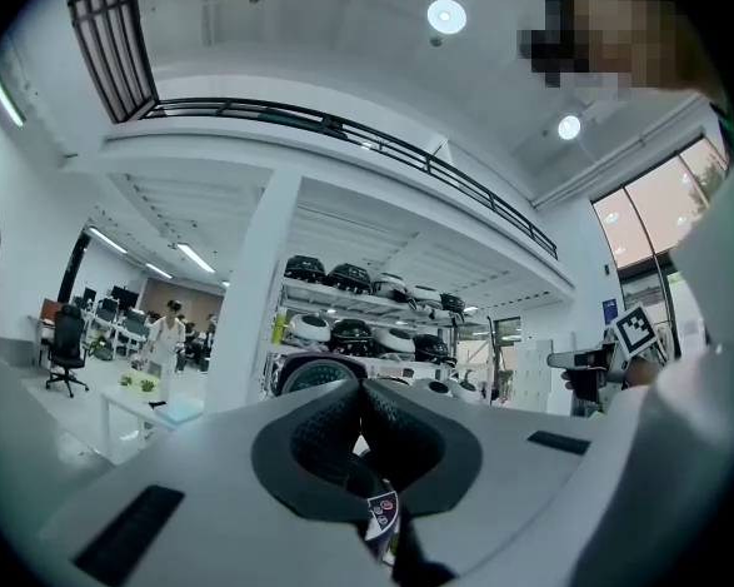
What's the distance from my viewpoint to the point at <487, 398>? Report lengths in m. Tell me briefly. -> It's 1.56 m away.
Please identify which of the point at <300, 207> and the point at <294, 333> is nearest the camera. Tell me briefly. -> It's the point at <294, 333>.
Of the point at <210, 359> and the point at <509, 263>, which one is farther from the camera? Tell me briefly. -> The point at <509, 263> sits farther back.
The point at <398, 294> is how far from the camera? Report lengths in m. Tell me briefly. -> The depth is 1.37 m.
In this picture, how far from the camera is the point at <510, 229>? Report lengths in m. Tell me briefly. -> 2.00 m or so.
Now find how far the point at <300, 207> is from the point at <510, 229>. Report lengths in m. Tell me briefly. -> It comes to 2.55 m.
